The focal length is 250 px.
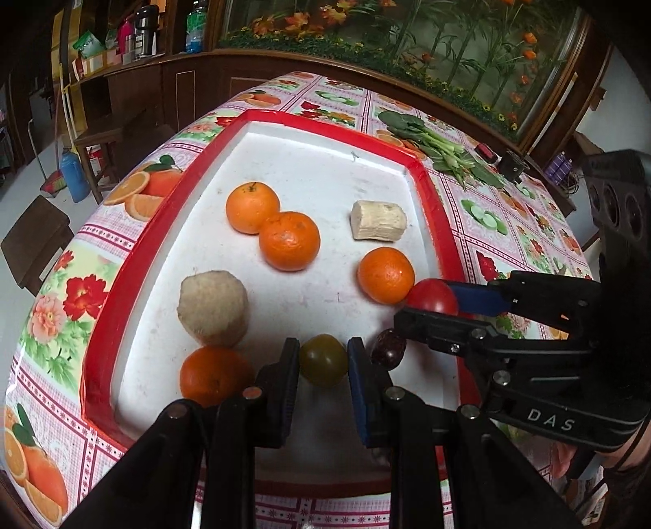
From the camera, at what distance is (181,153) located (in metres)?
0.189

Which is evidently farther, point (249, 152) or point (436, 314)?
point (249, 152)

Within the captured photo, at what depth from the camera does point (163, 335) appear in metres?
0.114

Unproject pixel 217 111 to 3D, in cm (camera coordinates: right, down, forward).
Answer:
(-13.7, -22.2, 25.2)

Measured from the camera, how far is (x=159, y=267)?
0.432 feet

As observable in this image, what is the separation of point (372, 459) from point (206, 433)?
0.091 m

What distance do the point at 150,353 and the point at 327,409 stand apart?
0.326 feet

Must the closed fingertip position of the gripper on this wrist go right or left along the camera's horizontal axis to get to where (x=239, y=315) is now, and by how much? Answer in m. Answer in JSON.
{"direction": "left", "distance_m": 0.037}

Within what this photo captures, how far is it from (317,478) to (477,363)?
0.301 ft

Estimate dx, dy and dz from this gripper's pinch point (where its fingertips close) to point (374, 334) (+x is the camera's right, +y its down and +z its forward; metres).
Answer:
(0.032, -0.002, 0.017)

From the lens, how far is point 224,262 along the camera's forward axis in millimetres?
147

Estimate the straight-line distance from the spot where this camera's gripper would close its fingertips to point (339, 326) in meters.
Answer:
0.019

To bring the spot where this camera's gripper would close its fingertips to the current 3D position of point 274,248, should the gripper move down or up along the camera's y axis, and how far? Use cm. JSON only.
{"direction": "up", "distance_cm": 5.2}

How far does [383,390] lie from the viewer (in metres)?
0.081

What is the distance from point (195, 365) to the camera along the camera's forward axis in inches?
3.51

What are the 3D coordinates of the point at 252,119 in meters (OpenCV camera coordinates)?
(-0.077, -0.175, 0.225)

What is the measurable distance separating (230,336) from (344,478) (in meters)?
0.092

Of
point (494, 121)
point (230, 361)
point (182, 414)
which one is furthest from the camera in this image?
point (494, 121)

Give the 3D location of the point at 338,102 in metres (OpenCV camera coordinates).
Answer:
(0.030, -0.327, 0.374)

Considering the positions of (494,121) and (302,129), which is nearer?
(302,129)

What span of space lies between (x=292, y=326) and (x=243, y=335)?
0.028m

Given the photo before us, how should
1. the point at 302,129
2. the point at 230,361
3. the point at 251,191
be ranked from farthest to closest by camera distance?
1. the point at 302,129
2. the point at 251,191
3. the point at 230,361

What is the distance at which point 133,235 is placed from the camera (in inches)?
5.37

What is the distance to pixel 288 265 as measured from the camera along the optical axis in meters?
0.141

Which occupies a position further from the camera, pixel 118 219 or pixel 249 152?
pixel 249 152

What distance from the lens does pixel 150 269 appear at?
0.123 m

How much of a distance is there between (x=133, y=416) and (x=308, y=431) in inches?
3.65
